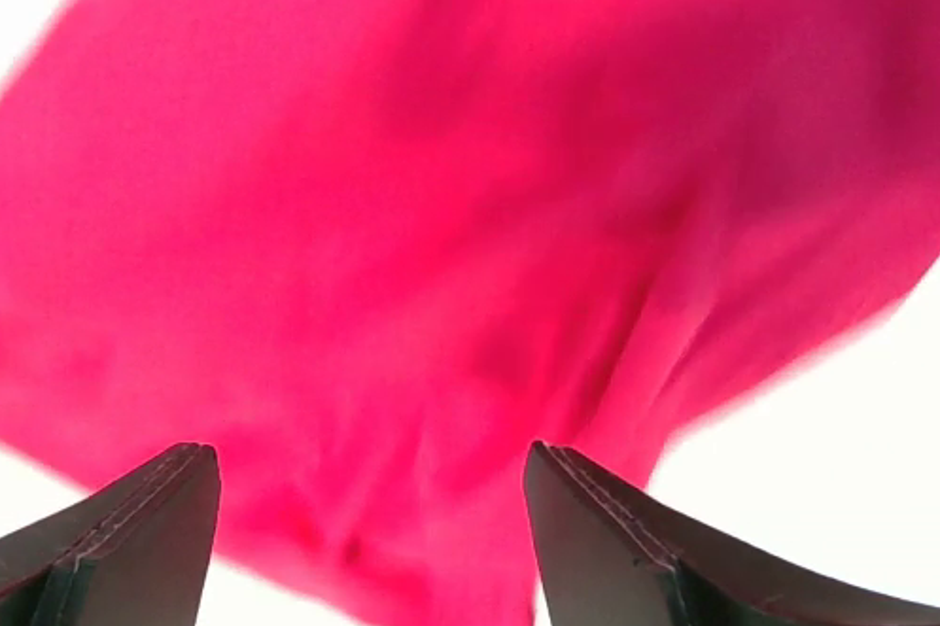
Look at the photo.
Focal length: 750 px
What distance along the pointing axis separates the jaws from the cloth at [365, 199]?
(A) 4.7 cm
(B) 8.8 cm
(B)
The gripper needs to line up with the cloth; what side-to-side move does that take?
0.1 cm right.
